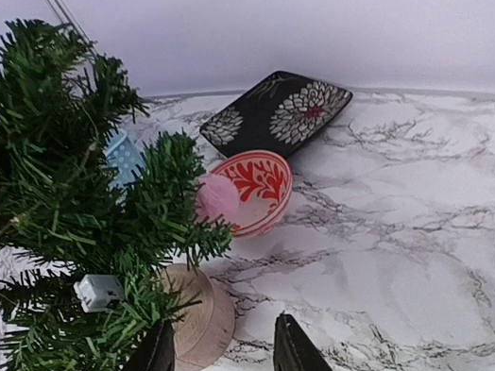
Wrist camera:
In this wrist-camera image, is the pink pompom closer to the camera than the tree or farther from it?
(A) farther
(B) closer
(A) farther
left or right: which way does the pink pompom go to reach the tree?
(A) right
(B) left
(B) left
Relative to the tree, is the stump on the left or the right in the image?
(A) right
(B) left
(A) right
